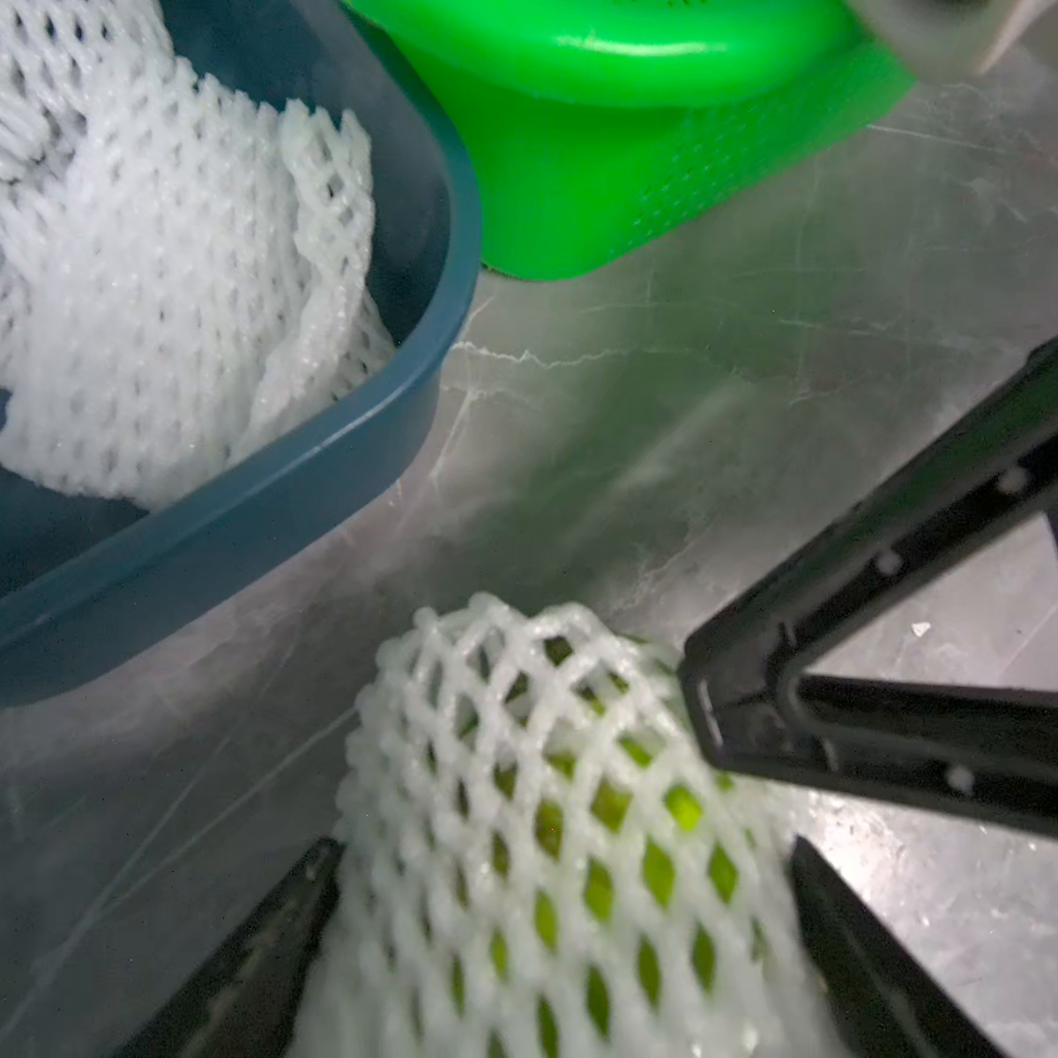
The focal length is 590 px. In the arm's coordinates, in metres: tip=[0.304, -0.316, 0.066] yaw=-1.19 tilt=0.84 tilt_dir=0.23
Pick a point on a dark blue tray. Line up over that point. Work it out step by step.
Dark blue tray: pixel (339, 438)
Where the gripper would land: (571, 868)
Error right in the image ≈ -0.041 m
Error up in the image ≈ 0.063 m
Image right, in the arm's axes = (cos(yaw), sin(yaw)) = (cos(-1.19), sin(-1.19)) = (0.372, -0.928)
Image up, in the arm's axes = (-sin(yaw), cos(yaw)) = (0.928, 0.372)
Move = error right · image right + error up · image up = -0.041 · (0.372, -0.928) + 0.063 · (0.928, 0.372) = (0.043, 0.061) m
New position = tip + move = (0.304, -0.316) + (0.043, 0.061) = (0.347, -0.255) m
Distance to move = √(0.043² + 0.061²) = 0.075 m
Lined up to begin with (within 0.02 m)? 0.075 ≥ 0.02, so no
